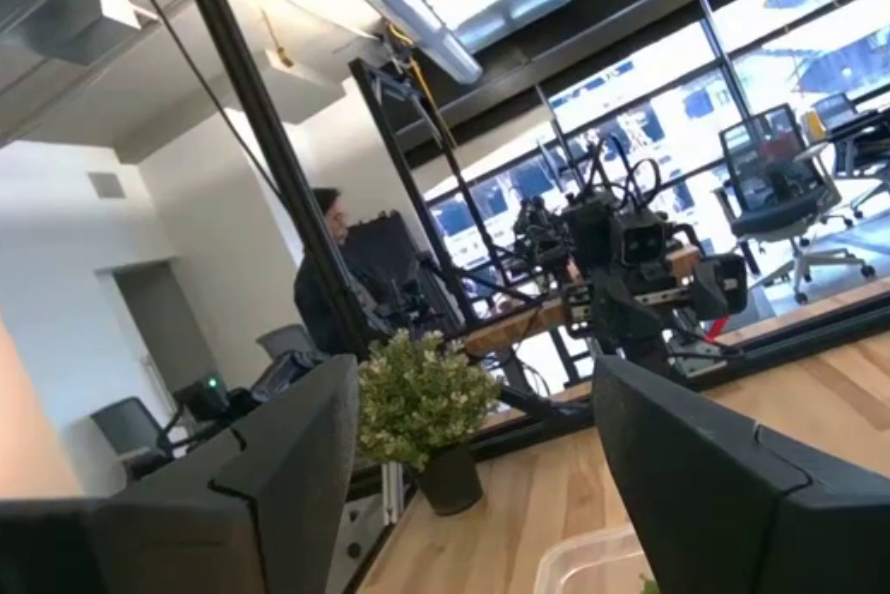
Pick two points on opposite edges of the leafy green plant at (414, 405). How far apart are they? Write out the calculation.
Real size ≈ 15.8 cm
Endpoints: (381, 461), (451, 344)
Apparent size = √((451 − 381)² + (461 − 344)²) = 136 px
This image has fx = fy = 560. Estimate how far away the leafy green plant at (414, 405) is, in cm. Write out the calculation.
Distance = focal length × real size ÷ apparent size = 560 × 15.8 ÷ 136 = 65.1 cm
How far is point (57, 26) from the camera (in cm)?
229.5
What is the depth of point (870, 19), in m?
3.826
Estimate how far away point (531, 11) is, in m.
4.002
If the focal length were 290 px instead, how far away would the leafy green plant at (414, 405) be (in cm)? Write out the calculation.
Distance = focal length × real size ÷ apparent size = 290 × 15.8 ÷ 136 = 33.7 cm
